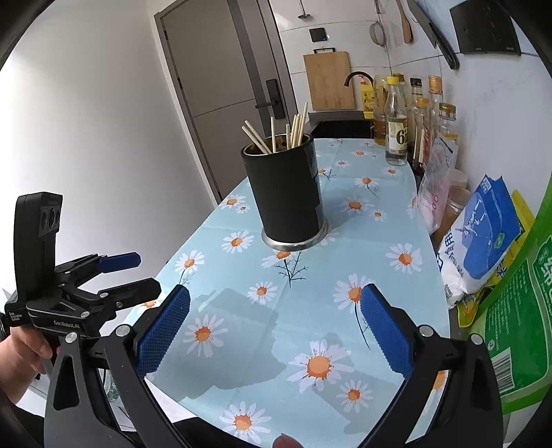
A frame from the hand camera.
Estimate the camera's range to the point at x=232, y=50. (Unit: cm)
100.2 centimetres
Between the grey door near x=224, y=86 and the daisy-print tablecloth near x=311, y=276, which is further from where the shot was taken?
the grey door
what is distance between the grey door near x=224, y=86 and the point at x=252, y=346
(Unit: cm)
153.2 centimetres
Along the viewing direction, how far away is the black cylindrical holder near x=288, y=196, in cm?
28.8 centimetres
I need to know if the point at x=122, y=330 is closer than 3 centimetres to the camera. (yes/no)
no
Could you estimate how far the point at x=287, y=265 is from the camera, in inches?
12.6 inches
